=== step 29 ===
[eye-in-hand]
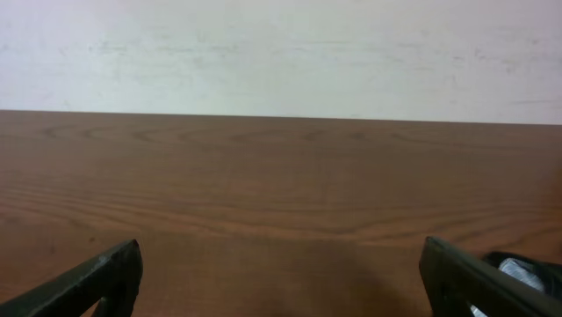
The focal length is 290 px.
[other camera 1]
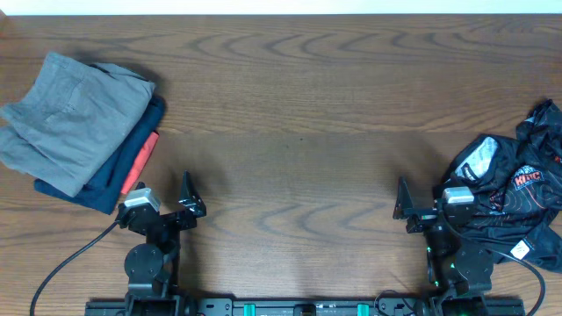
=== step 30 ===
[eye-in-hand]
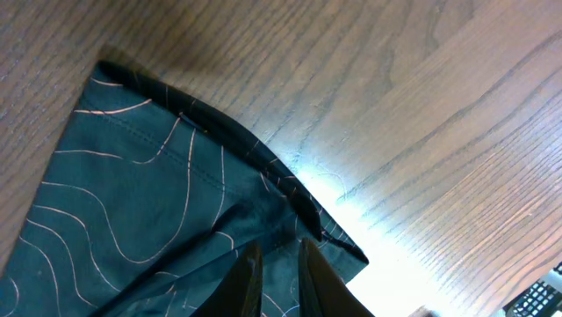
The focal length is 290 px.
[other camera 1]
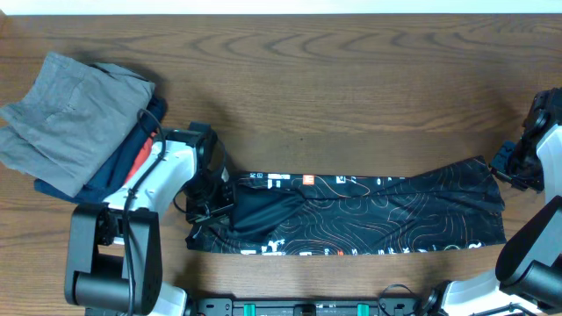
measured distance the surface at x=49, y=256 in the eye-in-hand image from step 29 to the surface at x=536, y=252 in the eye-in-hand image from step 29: 52.1 cm
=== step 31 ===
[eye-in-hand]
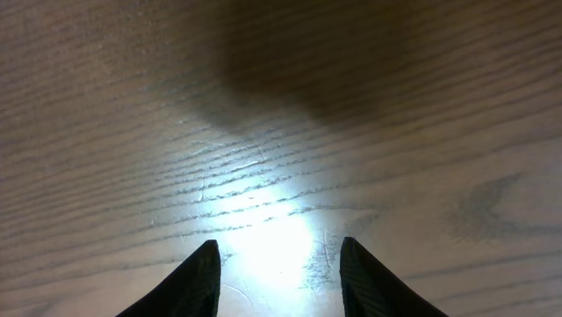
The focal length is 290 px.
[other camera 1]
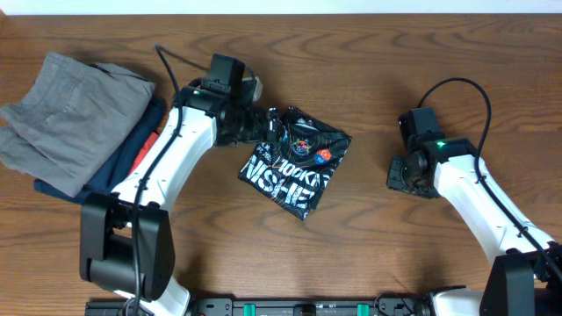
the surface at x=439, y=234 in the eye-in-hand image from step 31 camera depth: 16.1 cm
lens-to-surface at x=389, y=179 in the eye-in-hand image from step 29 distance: 41.8 cm
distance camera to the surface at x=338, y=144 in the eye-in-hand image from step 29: 51.1 cm
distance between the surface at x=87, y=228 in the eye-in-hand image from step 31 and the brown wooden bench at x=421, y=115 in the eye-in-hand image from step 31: 18.3 cm
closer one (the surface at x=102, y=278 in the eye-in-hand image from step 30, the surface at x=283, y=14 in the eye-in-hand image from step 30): The surface at x=283, y=14 in the eye-in-hand image from step 30
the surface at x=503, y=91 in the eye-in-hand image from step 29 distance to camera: 55.3 cm
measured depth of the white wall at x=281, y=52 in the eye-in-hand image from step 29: 55.0 cm
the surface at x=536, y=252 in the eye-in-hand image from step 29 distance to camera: 30.2 cm
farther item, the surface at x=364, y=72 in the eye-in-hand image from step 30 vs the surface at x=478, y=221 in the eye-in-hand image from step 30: The surface at x=478, y=221 in the eye-in-hand image from step 30
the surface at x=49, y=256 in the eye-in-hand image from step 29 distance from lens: 30.2 cm
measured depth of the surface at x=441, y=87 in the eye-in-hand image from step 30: 17.9 cm
